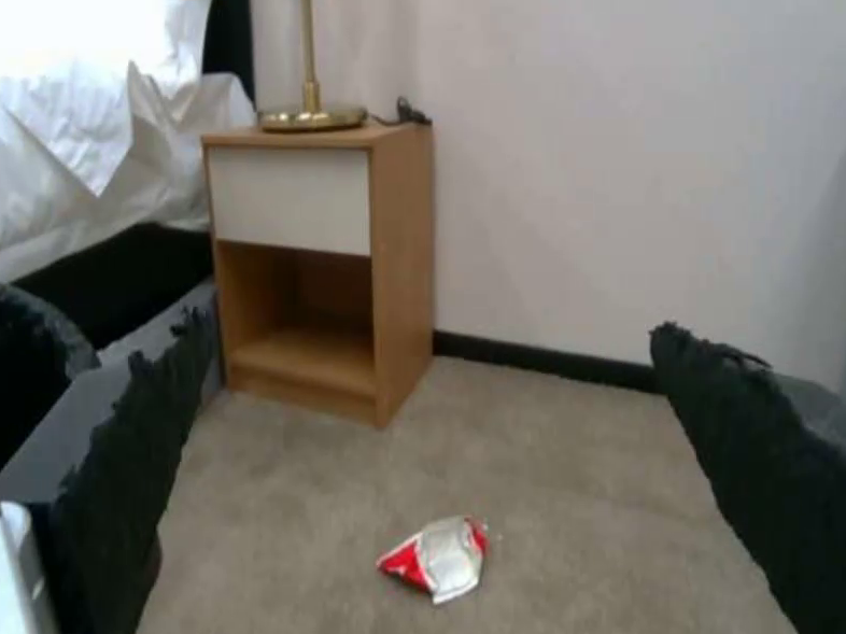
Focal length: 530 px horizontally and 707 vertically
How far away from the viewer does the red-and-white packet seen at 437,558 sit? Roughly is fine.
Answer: The estimated depth of the red-and-white packet seen at 437,558 from the camera is 75 cm.
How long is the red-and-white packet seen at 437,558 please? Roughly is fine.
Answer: The actual length of the red-and-white packet seen at 437,558 is close to 13 cm.
